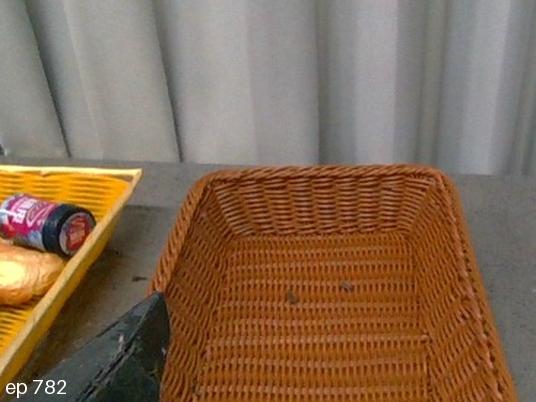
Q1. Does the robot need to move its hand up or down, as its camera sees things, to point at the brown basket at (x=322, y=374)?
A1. down

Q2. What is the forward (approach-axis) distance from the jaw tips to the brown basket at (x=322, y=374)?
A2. 21.1 centimeters

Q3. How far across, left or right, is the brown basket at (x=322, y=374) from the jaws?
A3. 2.8 centimeters left

